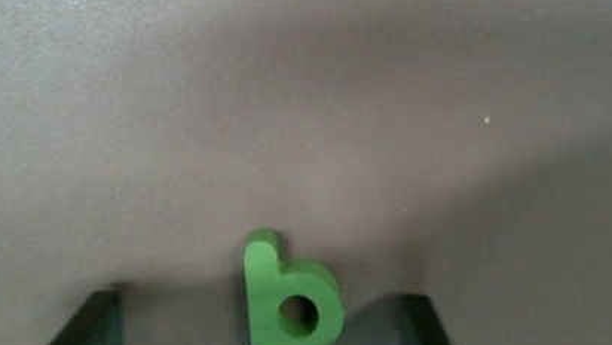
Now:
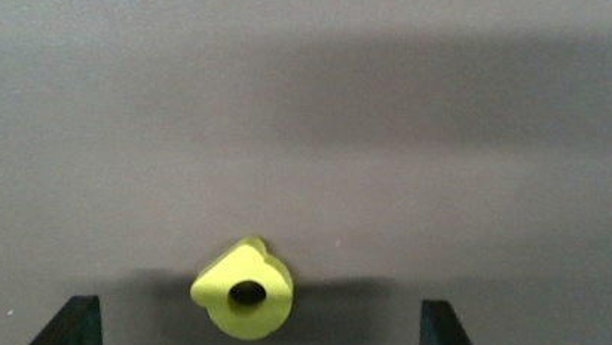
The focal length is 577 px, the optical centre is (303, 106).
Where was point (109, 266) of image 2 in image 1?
out of view
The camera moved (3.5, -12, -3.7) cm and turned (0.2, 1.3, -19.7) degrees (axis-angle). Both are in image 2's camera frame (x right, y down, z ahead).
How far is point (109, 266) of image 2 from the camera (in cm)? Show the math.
Match in image 1: out of view, so can't triangulate
Depth ≈ 16.9 cm
